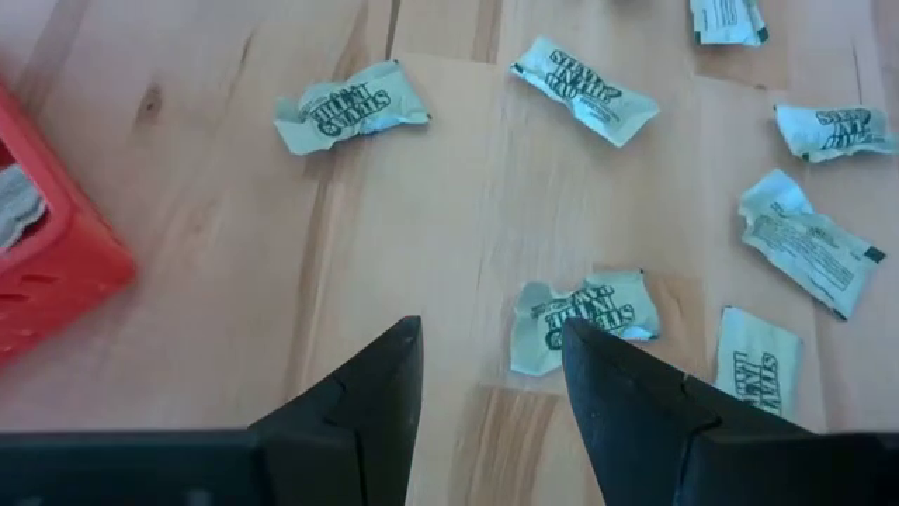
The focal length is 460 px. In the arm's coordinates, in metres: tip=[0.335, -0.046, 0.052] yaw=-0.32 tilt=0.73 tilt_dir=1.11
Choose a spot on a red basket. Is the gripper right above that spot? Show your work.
Red basket: pixel (66, 266)
Going straight down, the gripper lands at: (467, 363)
Offset right in the picture: about -0.106 m
Offset up in the picture: about 0.017 m
Picture right, in the arm's axes = (cos(yaw), sin(yaw)) = (cos(-0.32), sin(-0.32)) = (0.949, -0.315)
Picture up, in the arm's axes = (-sin(yaw), cos(yaw)) = (0.315, 0.949)
Move = offset right * picture right + offset up * picture up = -0.106 * (0.949, -0.315) + 0.017 * (0.315, 0.949) = (-0.095, 0.050) m
New position = tip + move = (0.335, -0.046) + (-0.095, 0.050) = (0.240, 0.004) m
Distance to move = sqrt((-0.095)^2 + 0.050^2) = 0.107 m
Lined up (within 0.02 m)? 0.107 >= 0.02, so no
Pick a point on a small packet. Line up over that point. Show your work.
Small packet: pixel (610, 107)
Going straight down, the gripper lands at: (467, 363)
Offset right in the picture: about 0.054 m
Offset up in the picture: about 0.095 m
Picture right, in the arm's axes = (cos(yaw), sin(yaw)) = (cos(-0.32), sin(-0.32)) = (0.949, -0.315)
Picture up, in the arm's axes = (-sin(yaw), cos(yaw)) = (0.315, 0.949)
Move = offset right * picture right + offset up * picture up = 0.054 * (0.949, -0.315) + 0.095 * (0.315, 0.949) = (0.081, 0.073) m
New position = tip + move = (0.335, -0.046) + (0.081, 0.073) = (0.416, 0.027) m
Distance to move = sqrt(0.081^2 + 0.073^2) = 0.109 m
Lined up before moving (within 0.02 m)? 0.109 >= 0.02, so no
